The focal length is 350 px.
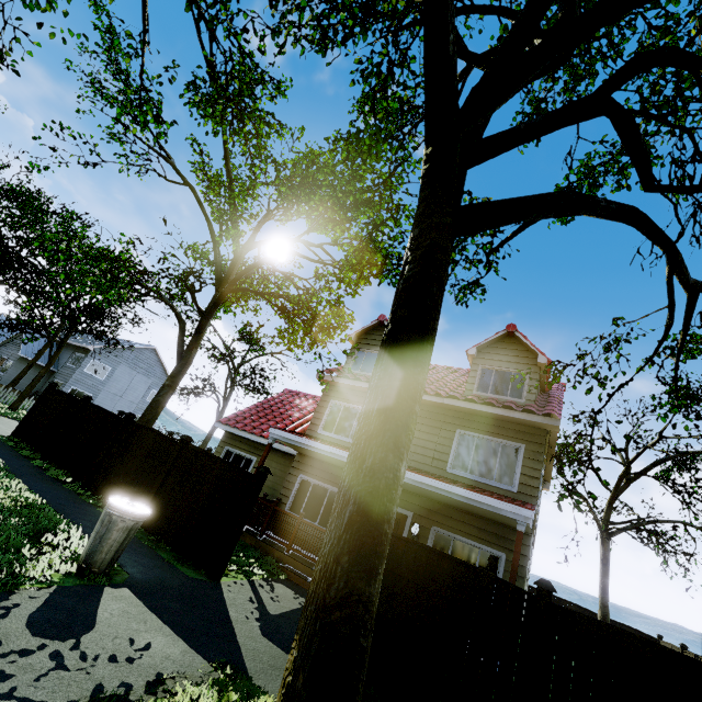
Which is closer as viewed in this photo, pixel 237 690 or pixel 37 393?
pixel 237 690

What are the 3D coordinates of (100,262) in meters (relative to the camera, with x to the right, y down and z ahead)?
(-8.96, -3.16, 12.55)

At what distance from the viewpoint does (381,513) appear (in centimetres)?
283

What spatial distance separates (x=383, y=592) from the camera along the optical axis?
5.61 m

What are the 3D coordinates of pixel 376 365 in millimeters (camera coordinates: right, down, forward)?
(254, 146, 3455)

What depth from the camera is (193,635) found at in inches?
182

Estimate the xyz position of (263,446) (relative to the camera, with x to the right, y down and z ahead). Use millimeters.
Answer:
(-3785, 4166, 15234)

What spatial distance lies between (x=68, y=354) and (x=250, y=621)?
40.0 meters

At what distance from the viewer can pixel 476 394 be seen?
1166 centimetres

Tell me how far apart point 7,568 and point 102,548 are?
1.03m

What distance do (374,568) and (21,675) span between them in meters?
3.29

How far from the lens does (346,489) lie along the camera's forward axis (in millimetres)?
2963

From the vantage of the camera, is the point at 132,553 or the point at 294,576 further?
the point at 294,576

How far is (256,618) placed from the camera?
5945mm

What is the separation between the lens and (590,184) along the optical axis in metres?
9.40

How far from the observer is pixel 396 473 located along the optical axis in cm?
300

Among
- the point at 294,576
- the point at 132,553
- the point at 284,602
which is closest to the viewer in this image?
the point at 132,553

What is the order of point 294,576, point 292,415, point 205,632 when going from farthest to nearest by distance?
point 292,415 → point 294,576 → point 205,632

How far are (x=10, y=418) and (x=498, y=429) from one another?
23532mm

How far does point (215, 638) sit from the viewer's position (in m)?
4.77

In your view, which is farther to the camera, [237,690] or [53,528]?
[53,528]

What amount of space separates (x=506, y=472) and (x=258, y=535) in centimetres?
757

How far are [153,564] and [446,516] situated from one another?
296 inches
